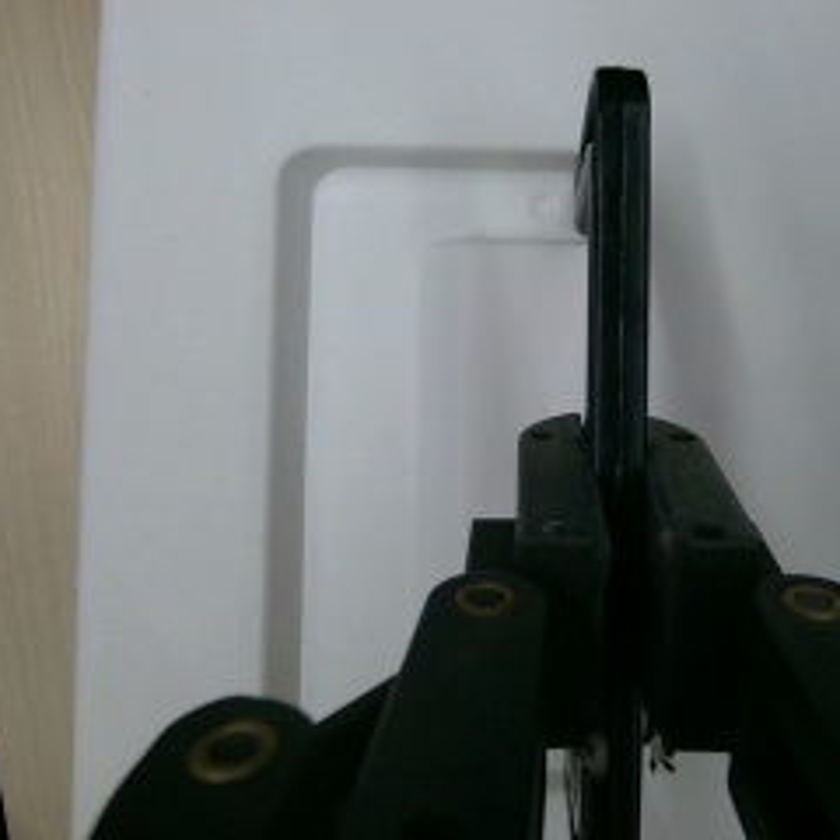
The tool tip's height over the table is 22.6 cm.
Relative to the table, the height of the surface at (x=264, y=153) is 16.8 cm.
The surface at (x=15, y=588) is 0.0 cm above the table.
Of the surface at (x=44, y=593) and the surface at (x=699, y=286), the surface at (x=699, y=286) is higher.
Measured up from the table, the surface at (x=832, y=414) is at 18.0 cm.
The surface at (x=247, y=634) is 16.0 cm above the table.
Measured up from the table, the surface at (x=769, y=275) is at 18.0 cm.
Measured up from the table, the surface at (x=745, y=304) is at 17.9 cm.
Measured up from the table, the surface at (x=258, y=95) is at 16.9 cm.
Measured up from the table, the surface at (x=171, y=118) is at 16.7 cm.
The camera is 33.7 cm above the table.
